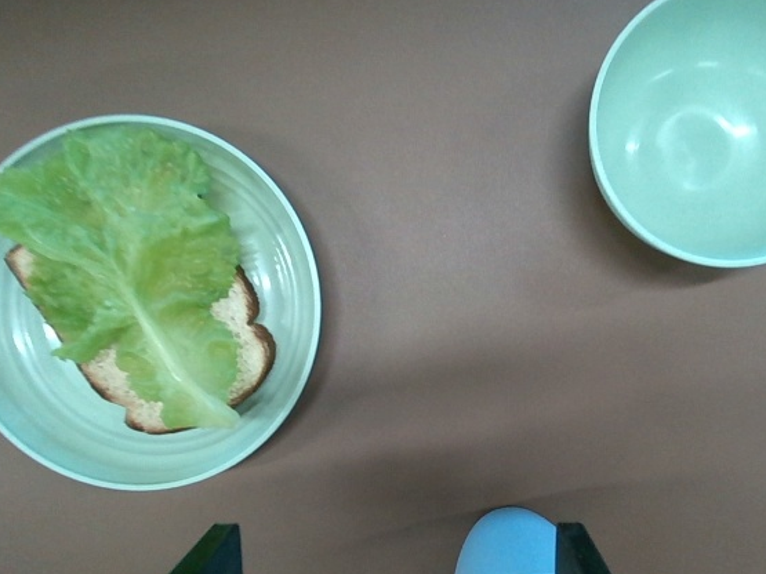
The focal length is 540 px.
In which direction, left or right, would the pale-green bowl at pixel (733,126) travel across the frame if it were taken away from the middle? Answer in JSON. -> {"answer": "right"}
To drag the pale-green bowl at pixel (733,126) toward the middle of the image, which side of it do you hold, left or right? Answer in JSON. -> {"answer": "left"}
